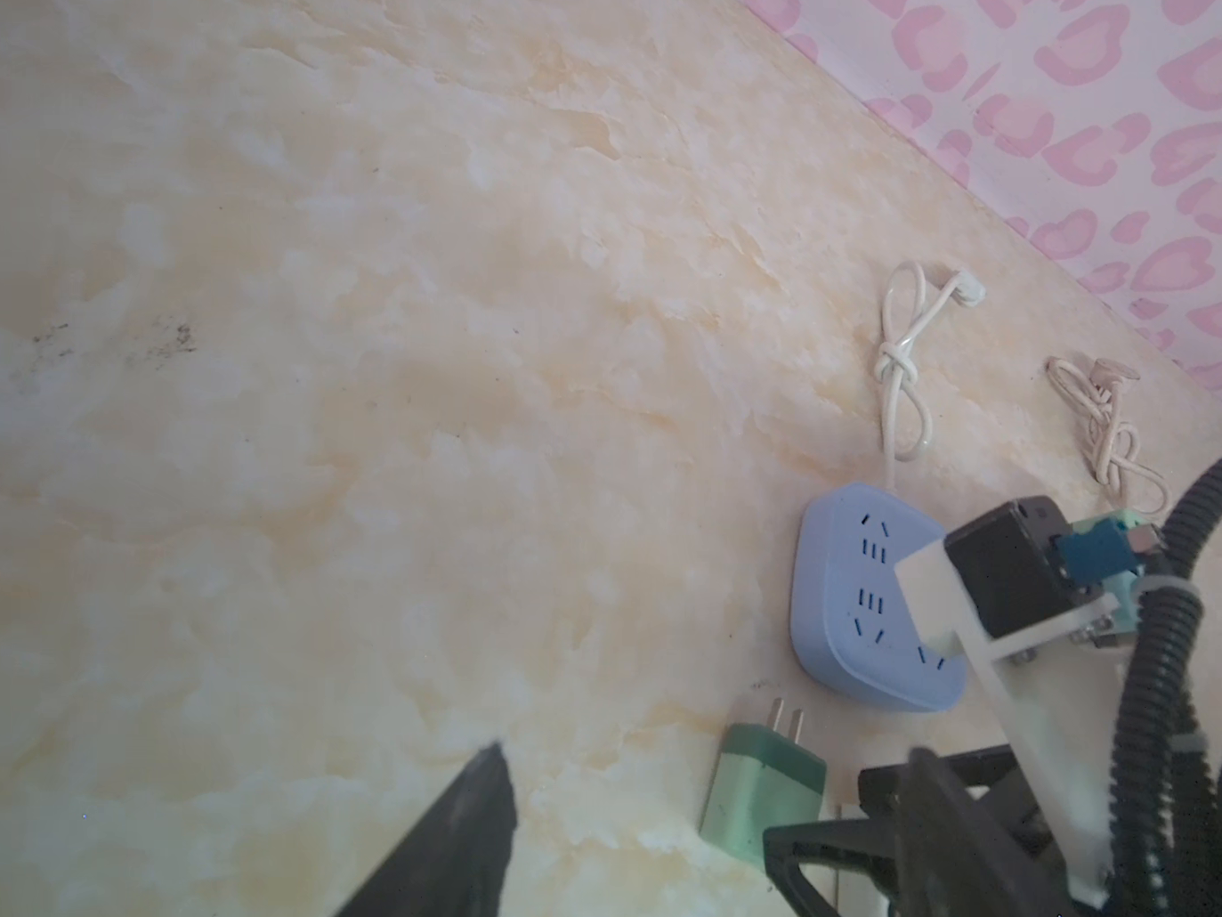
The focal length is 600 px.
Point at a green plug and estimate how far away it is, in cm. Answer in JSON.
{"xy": [767, 782], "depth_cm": 24.0}
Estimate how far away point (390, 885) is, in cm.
6.7
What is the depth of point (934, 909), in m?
0.080
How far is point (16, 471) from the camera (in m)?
0.181
